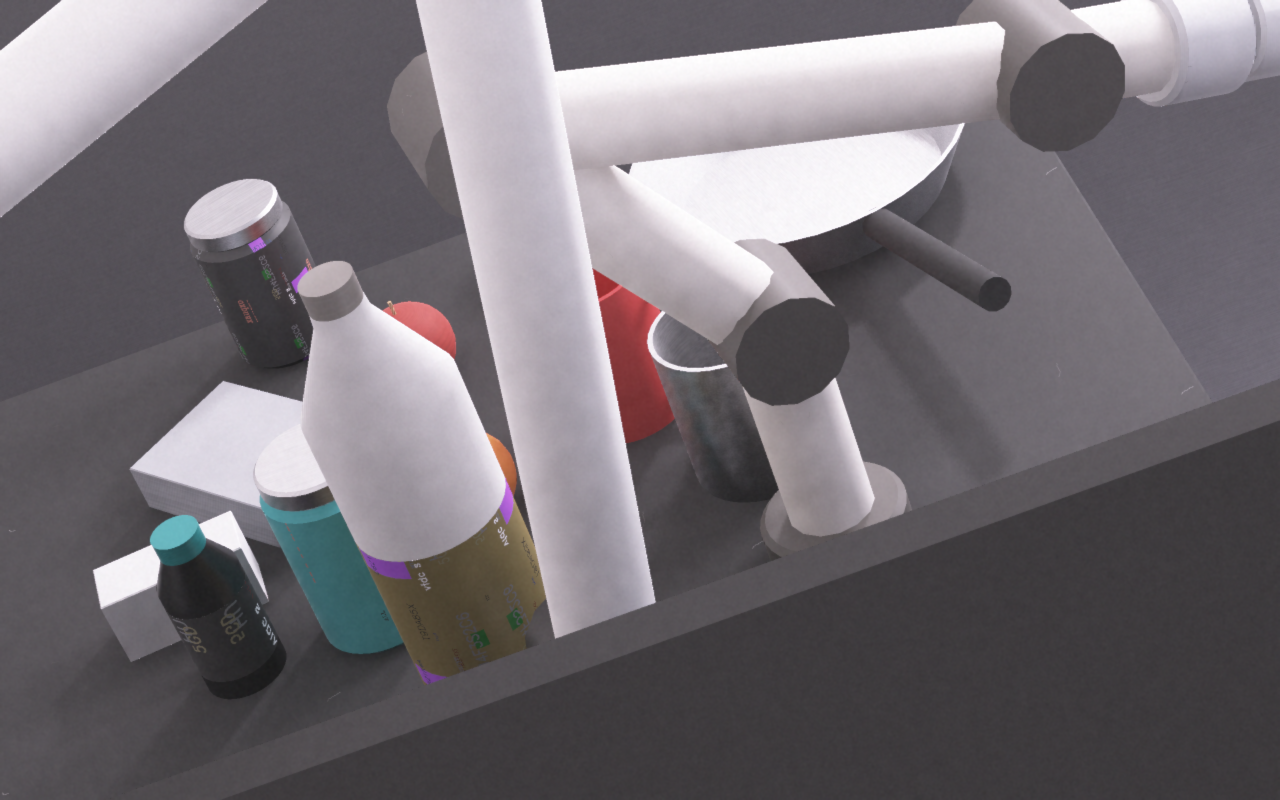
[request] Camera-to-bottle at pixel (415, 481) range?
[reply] About 1.40 m
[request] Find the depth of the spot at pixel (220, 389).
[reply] About 1.85 m
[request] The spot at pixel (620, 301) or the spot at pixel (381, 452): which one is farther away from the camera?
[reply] The spot at pixel (620, 301)
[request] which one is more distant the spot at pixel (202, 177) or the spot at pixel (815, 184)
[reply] The spot at pixel (202, 177)
